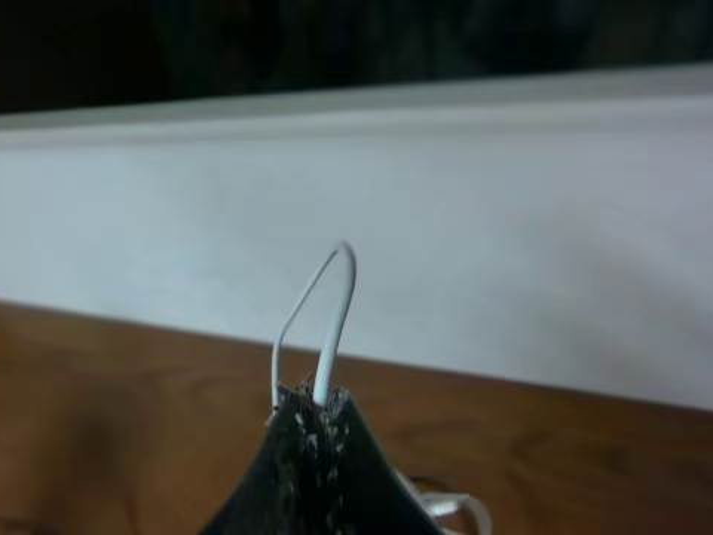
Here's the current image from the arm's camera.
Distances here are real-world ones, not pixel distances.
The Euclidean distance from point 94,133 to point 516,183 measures 0.48 metres.
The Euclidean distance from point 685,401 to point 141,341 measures 0.78 metres.
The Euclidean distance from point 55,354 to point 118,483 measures 0.33 metres.
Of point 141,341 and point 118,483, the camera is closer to point 118,483.
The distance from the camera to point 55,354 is 0.82 metres.
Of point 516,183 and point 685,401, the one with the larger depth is point 685,401.
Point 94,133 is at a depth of 0.56 metres.
